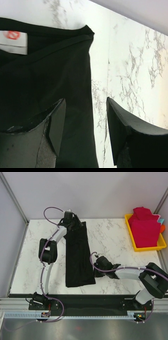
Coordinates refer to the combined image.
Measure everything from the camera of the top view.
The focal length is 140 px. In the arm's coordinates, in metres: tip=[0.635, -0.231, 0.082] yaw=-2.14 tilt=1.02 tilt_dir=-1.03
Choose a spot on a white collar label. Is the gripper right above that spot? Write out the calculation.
White collar label: at (11, 41)
Spot straight below the gripper: (64, 97)
Gap right in the image ≈ -0.064 m
Gap up in the image ≈ 0.067 m
Image right, in the arm's axes = (cos(yaw), sin(yaw)) = (cos(-2.14), sin(-2.14)) = (-0.539, -0.842)
Image up, in the arm's axes = (-sin(yaw), cos(yaw)) = (0.842, -0.539)
Move = gap right × image right + gap up × image up = -0.064 × (-0.539, -0.842) + 0.067 × (0.842, -0.539) = (0.091, 0.018) m
Target = tip + move = (0.635, -0.231) + (0.091, 0.018) = (0.726, -0.213) m
Length of the move = √(0.091² + 0.018²) = 0.093 m
Lined up (within 0.02 m)? 0.093 ≥ 0.02, so no
